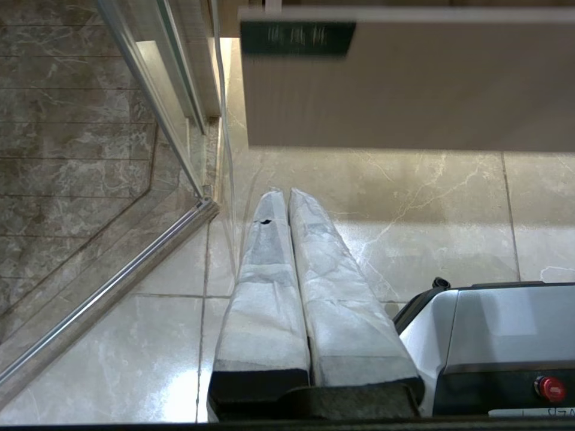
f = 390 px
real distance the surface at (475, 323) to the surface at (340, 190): 29.5 cm
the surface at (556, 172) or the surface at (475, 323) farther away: the surface at (556, 172)
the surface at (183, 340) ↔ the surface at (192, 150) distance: 28.6 cm
